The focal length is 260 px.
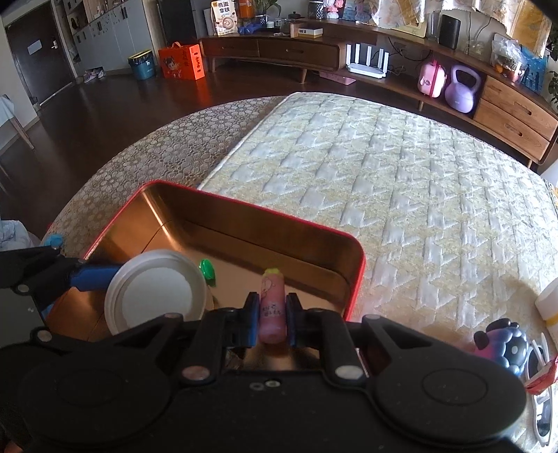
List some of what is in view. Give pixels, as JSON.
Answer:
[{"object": "yellow cap", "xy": [272, 271]}, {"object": "dark toy", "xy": [505, 340]}]

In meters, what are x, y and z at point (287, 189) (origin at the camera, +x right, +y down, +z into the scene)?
(0.014, -0.051, 0.266)

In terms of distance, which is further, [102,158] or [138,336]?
[102,158]

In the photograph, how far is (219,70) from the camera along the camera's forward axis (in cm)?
181.1

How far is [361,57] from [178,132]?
1.47 meters

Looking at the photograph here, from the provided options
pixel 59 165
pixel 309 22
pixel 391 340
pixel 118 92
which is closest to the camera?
pixel 391 340

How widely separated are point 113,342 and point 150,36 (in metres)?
2.83

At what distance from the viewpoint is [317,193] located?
10.23 inches

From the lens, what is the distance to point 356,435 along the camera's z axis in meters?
0.04

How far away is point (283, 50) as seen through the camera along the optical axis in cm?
134.5

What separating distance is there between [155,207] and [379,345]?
20.7 cm

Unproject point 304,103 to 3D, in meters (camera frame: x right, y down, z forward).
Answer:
(0.048, -0.205, 0.358)

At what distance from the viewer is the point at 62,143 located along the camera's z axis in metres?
1.55

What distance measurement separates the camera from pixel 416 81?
3.909 feet

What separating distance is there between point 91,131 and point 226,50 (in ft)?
3.98

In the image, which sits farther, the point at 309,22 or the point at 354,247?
the point at 309,22

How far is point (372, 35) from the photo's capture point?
109.0 cm

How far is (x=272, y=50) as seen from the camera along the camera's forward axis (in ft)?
4.54
